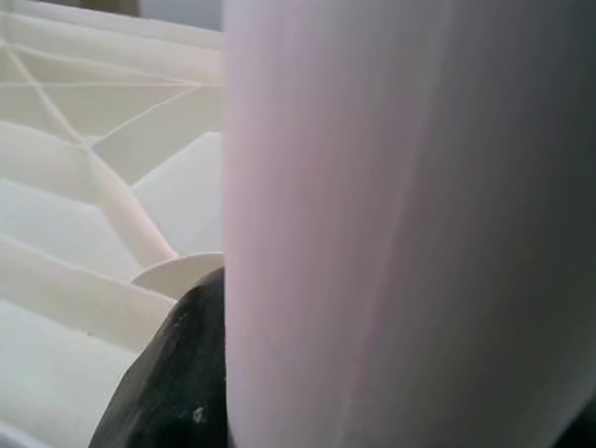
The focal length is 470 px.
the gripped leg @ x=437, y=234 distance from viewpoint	4.7cm.
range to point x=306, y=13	4.1cm.
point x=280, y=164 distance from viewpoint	4.8cm.
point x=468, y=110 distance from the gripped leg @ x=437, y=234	1.3cm.
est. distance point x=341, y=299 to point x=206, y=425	2.3cm.
